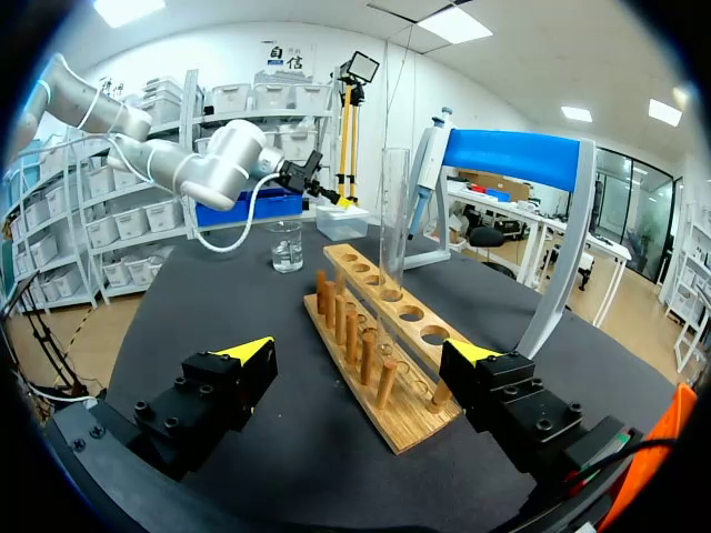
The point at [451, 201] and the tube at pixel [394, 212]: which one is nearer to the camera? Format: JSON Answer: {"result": "tube at pixel [394, 212]"}
